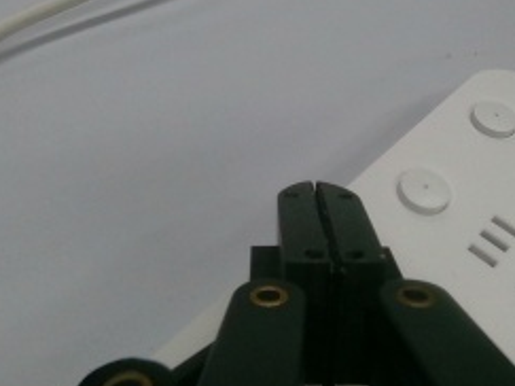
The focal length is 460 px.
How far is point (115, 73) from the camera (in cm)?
19.9
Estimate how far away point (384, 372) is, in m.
0.071
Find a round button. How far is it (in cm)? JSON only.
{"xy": [424, 191], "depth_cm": 12.7}
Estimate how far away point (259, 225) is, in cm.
15.6
